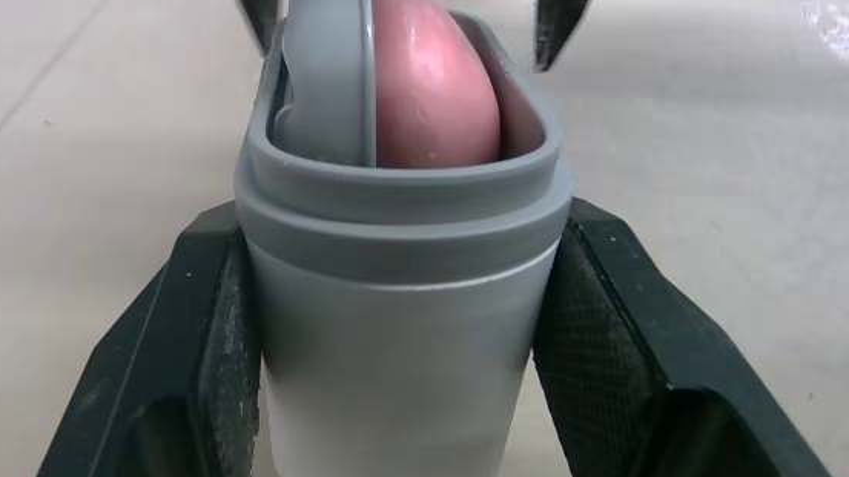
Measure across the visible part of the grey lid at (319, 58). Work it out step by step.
Physical size ≈ 1.1 cm
Edges: (284, 58), (373, 58)
Apparent size = 373 − 284 = 89 px
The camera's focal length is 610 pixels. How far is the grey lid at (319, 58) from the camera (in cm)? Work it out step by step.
Distance from the camera = focal length × physical size / apparent size = 610 × 1.1 / 89 = 7.5 cm
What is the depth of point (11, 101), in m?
0.260
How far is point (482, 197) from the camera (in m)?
0.064
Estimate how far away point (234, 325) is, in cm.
7.1
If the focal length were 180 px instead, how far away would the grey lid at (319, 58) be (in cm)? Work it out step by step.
Distance from the camera = focal length × physical size / apparent size = 180 × 1.1 / 89 = 2.2 cm
